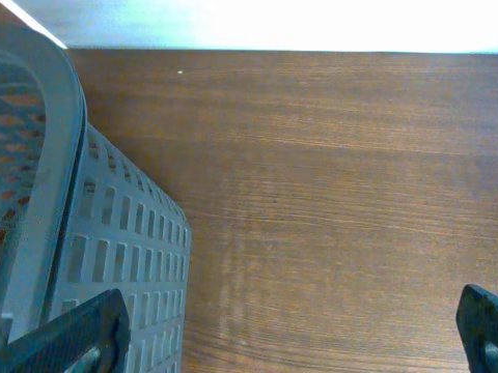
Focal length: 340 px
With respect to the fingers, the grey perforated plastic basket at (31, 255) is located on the left.
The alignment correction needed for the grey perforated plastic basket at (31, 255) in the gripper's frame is 4.8 inches to the left and 1.0 inches down.
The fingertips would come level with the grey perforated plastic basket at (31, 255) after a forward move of 2.1 inches.
